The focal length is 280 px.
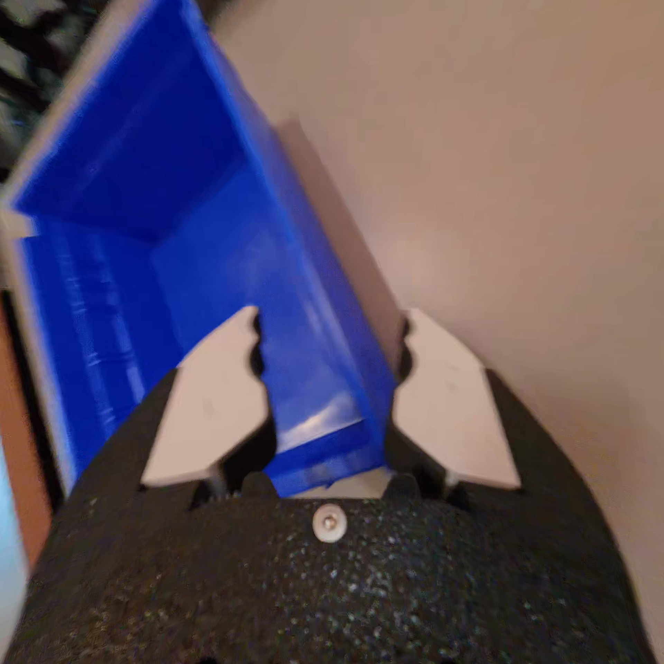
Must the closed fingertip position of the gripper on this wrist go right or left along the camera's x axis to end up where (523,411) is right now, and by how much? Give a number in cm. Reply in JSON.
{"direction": "right", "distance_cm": 5.0}

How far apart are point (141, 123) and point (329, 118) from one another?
141 mm

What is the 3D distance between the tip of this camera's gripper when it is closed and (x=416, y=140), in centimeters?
14.8

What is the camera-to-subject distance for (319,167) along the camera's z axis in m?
0.228

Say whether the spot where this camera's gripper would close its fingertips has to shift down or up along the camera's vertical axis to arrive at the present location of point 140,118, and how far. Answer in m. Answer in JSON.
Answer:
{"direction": "up", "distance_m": 0.146}

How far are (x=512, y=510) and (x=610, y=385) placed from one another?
15.3 cm

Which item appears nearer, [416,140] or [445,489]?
[445,489]

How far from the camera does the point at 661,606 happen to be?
0.143 metres

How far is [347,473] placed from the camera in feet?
0.464

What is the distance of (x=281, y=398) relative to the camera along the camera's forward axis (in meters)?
0.078

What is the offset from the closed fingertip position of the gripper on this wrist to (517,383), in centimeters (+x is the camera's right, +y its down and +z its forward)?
(11.4, 4.2, 2.7)

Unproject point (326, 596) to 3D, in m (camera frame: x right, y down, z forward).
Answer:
(-0.001, 0.039, 0.041)

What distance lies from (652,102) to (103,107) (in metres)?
0.330

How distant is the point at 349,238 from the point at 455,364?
0.506 ft

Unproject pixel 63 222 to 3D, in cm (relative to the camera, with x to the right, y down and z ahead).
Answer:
(-23.7, -9.7, 24.6)

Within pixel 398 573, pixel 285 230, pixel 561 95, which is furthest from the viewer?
pixel 561 95

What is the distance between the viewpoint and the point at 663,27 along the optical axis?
146 mm

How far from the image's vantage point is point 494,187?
6.96 inches

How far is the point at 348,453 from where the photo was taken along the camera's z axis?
15.4 centimetres

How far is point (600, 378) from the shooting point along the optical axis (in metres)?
0.154

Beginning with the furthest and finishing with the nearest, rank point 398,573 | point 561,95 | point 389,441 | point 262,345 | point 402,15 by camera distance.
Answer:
point 402,15 → point 561,95 → point 262,345 → point 389,441 → point 398,573

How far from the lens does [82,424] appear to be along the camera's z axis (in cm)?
19.2

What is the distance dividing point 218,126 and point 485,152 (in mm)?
203

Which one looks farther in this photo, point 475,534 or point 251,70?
point 251,70

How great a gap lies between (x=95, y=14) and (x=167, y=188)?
202.8 cm

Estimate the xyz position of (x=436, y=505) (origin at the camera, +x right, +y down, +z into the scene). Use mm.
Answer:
(19, 32, 51)
